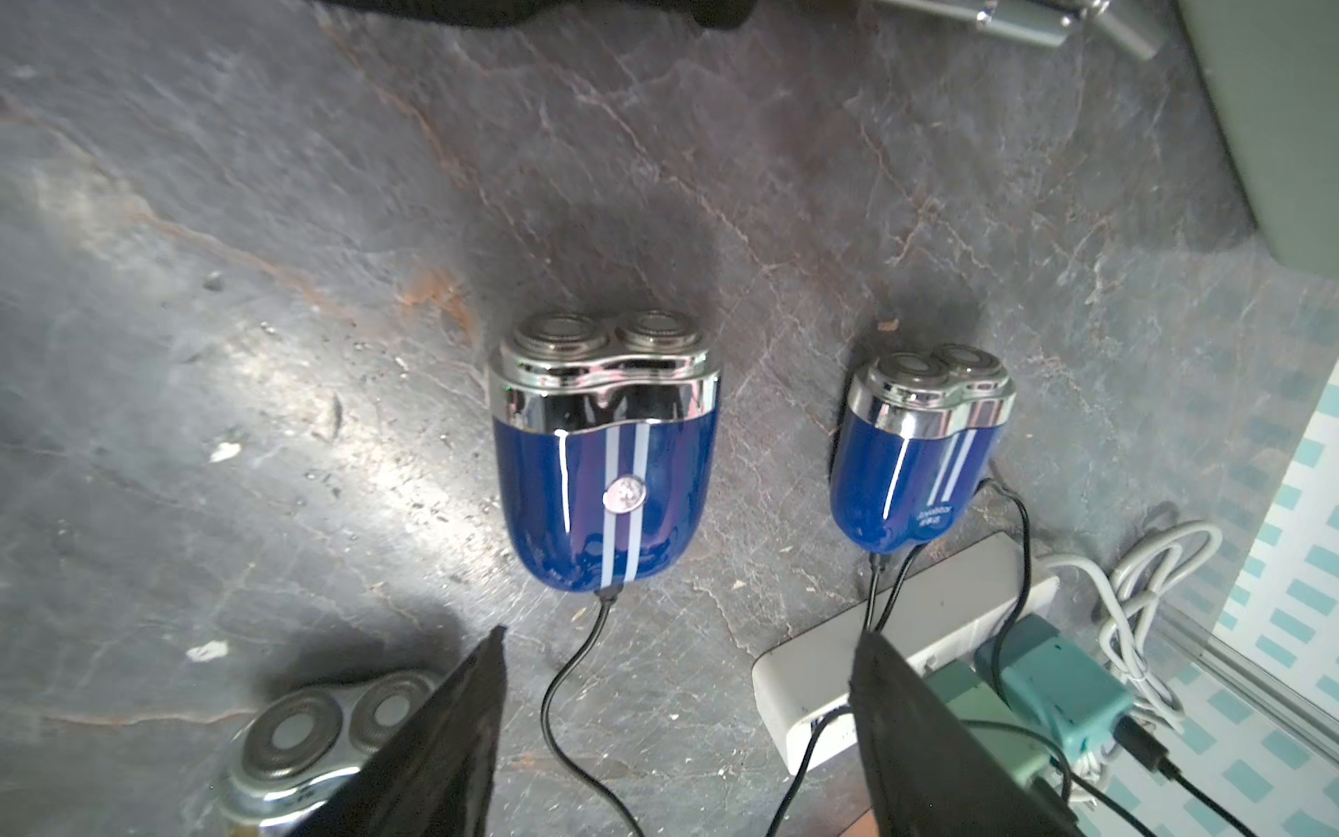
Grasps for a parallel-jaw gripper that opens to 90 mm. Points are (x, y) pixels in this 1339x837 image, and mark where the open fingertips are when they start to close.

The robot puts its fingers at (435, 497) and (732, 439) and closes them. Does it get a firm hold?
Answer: Yes

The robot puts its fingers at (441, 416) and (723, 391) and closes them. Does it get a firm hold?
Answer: Yes

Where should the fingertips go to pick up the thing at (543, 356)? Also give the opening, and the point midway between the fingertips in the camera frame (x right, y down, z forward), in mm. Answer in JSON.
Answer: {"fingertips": [[454, 502], [724, 407]], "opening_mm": 79, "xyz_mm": [-22, 12, 132]}

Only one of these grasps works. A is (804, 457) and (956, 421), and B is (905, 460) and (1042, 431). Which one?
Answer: A

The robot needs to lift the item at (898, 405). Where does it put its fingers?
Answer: [[829, 536], [920, 317]]

